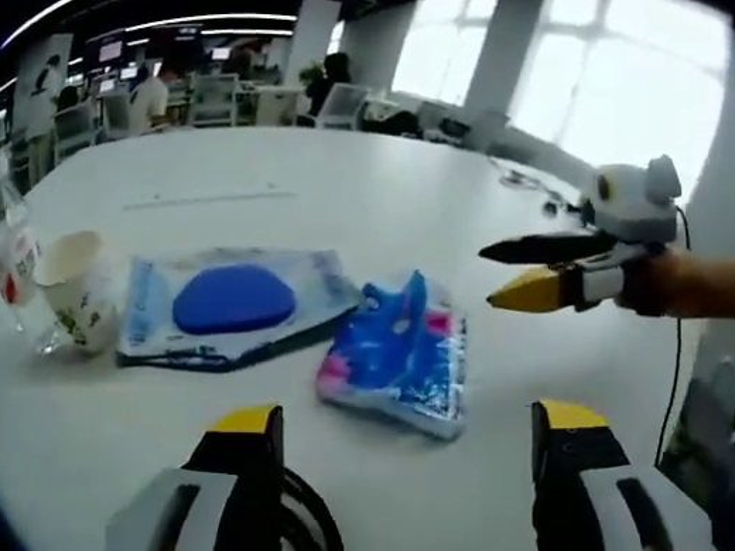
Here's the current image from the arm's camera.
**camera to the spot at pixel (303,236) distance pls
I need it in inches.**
14.2 in

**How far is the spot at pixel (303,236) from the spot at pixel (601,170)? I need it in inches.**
13.0 in

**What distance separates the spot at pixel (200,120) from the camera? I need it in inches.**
91.8 in

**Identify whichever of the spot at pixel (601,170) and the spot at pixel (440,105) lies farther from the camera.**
the spot at pixel (440,105)

